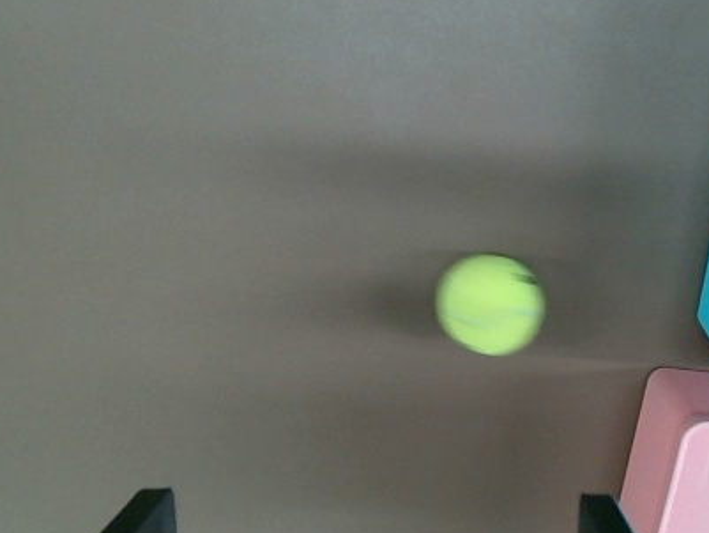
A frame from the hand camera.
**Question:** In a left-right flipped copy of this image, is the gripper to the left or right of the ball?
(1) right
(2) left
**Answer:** (1) right

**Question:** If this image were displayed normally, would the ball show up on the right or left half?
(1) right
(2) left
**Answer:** (1) right

